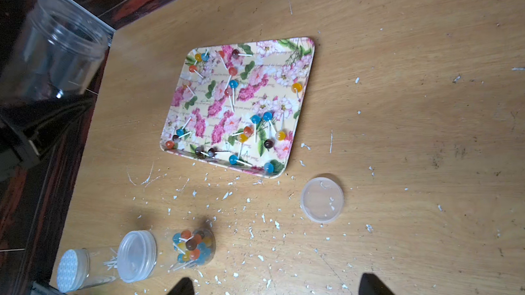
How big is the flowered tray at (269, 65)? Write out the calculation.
True size ≈ 21.5 cm
Edges: (220, 165), (251, 42)
Size in pixels = √((251 - 220)² + (165 - 42)²) = 127 px
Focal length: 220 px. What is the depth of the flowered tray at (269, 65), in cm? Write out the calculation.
Depth = focal length · true size / size in pixels = 220 · 21.5 / 127 = 37.2 cm
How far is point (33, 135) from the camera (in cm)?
19.4
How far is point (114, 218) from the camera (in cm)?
50.0
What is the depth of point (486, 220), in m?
0.22
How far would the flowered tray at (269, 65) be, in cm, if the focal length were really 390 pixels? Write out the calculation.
Depth = focal length · true size / size in pixels = 390 · 21.5 / 127 = 66.0 cm
